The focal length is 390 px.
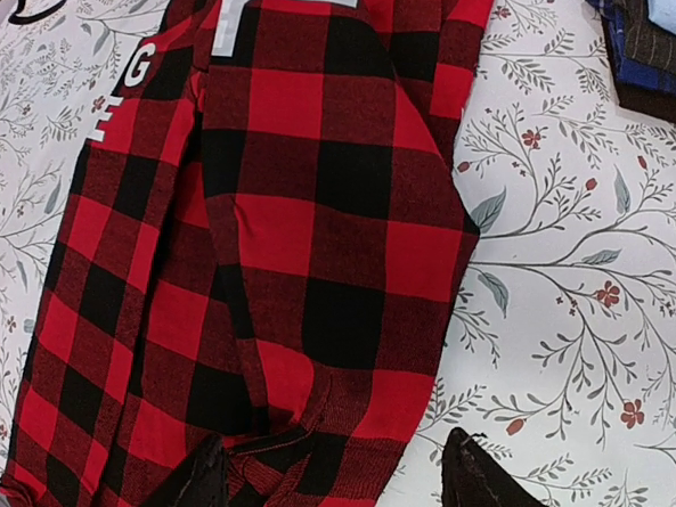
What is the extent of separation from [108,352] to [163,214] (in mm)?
100

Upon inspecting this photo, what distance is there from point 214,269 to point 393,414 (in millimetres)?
127

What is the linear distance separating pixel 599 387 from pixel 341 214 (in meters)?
0.178

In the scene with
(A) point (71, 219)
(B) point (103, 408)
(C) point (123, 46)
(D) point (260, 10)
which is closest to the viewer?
(D) point (260, 10)

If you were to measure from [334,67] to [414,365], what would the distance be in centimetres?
16.0

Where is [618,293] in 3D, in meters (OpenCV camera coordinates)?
(0.167, 0.024, 0.190)

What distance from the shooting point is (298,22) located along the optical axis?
18.6 cm

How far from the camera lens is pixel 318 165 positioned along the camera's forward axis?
7.54 inches

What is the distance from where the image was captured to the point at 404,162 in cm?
19.2

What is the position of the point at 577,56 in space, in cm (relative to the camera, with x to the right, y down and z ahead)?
(17.7, -14.4, 22.3)

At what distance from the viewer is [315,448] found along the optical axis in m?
0.181

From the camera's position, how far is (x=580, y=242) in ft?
0.655

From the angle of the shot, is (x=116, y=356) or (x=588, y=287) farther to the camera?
(x=116, y=356)

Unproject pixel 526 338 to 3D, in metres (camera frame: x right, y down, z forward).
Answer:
(0.104, 0.047, 0.195)

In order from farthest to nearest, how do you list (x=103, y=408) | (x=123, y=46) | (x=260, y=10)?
(x=123, y=46)
(x=103, y=408)
(x=260, y=10)

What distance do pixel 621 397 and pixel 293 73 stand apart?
26.2 cm

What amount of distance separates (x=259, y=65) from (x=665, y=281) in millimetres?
274

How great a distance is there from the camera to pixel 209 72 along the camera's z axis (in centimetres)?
18.6

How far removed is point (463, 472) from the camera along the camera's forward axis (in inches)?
2.99

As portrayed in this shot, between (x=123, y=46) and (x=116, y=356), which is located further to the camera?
(x=123, y=46)

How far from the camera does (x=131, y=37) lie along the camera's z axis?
0.964 feet

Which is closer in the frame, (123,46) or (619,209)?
(619,209)

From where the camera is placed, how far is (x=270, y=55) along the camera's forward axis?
18.7 centimetres
